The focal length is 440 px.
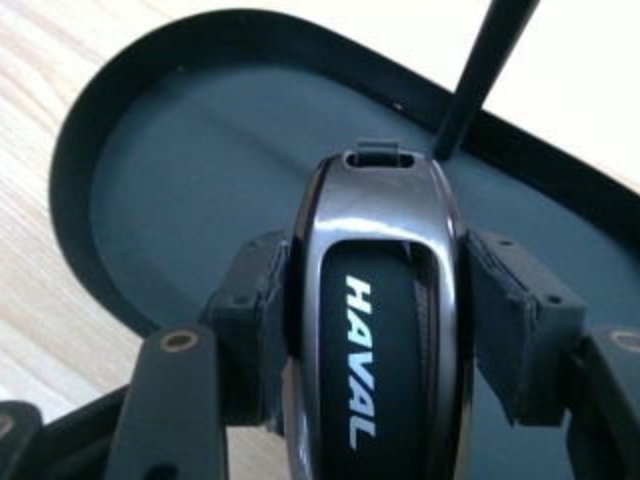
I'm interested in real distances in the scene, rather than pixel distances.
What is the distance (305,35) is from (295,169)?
0.063 m

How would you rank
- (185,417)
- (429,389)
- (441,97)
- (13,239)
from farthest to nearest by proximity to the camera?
(13,239)
(441,97)
(429,389)
(185,417)

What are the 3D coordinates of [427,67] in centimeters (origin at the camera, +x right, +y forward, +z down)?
(5.6, 22.3, -9.0)

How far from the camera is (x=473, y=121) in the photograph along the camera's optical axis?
6.86 inches

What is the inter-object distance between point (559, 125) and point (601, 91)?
1.19 inches

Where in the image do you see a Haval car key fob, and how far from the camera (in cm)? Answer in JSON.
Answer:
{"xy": [375, 331], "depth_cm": 8.8}

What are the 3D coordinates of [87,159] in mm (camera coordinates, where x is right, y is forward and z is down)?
(-111, 212, -39)

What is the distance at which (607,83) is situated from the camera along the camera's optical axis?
8.44 inches

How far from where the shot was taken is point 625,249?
190 millimetres

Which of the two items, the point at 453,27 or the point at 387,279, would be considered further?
the point at 453,27

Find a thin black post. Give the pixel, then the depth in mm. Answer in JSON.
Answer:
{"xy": [483, 69], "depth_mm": 141}

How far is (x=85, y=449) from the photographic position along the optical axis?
0.203 feet

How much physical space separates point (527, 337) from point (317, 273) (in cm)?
4.2

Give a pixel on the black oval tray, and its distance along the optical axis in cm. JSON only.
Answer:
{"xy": [117, 111], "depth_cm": 22.0}

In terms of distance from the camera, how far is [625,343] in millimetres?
63

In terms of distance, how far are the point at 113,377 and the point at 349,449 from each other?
149mm

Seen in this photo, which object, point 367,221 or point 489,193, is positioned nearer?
point 367,221

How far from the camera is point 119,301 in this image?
0.655 ft

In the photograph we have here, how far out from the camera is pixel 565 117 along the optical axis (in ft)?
0.694

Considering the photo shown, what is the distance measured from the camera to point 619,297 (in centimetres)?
18.6
